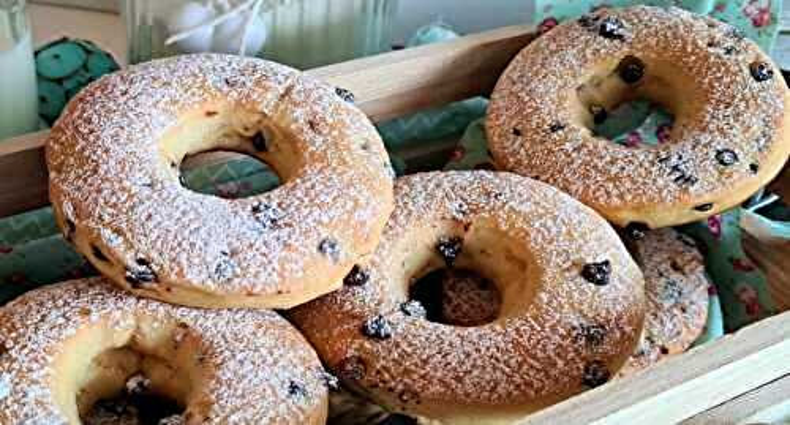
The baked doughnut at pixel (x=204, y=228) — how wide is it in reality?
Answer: About 3.4 inches.
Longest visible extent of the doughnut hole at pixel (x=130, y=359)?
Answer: About 1.5 inches, I think.
